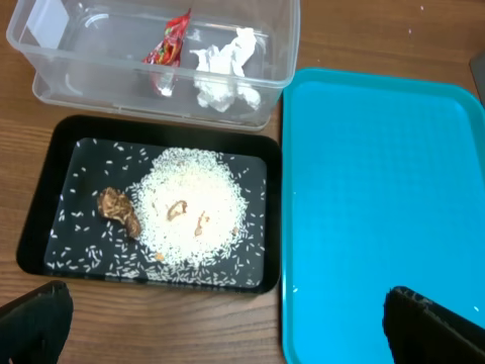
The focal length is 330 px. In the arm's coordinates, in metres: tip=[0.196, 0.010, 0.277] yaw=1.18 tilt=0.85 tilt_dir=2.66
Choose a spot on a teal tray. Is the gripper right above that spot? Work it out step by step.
Teal tray: pixel (397, 220)
Spot straight below the gripper: (199, 311)
Gap right in the image ≈ 0.247 m
Gap up in the image ≈ 0.110 m
Image right, in the arm's axes = (cos(yaw), sin(yaw)) = (cos(1.18), sin(1.18)) = (0.381, 0.925)
Image up, in the arm's axes = (-sin(yaw), cos(yaw)) = (-0.925, 0.381)
Move = gap right × image right + gap up × image up = 0.247 × (0.381, 0.925) + 0.110 × (-0.925, 0.381) = (-0.008, 0.270) m
Target = tip + move = (0.196, 0.010) + (-0.008, 0.270) = (0.188, 0.280) m
Distance to move = √((-0.008)² + 0.270²) = 0.270 m
Lined up (within 0.02 m)? 0.270 ≥ 0.02, so no
